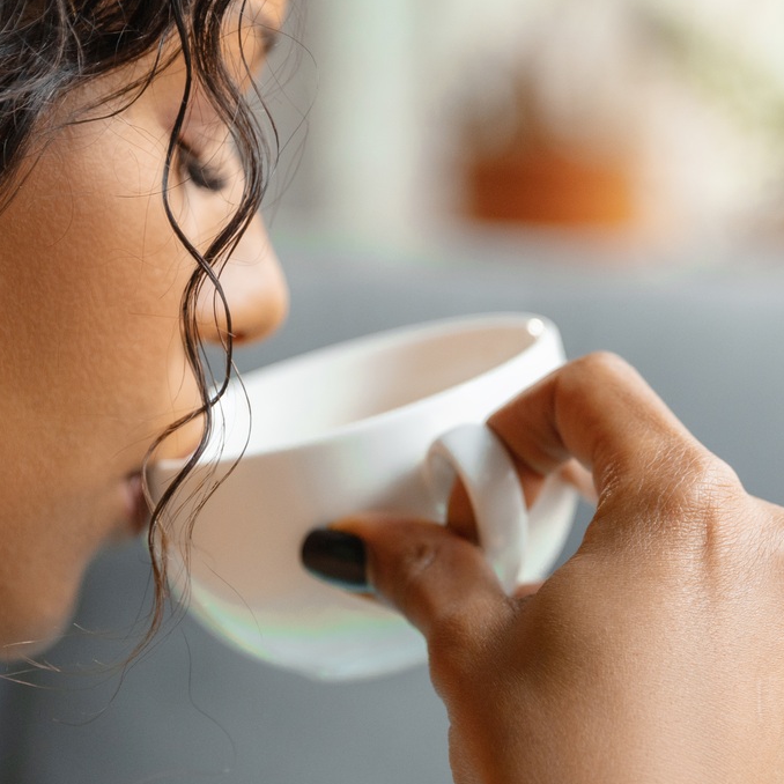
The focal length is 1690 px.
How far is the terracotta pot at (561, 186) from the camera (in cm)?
209.8
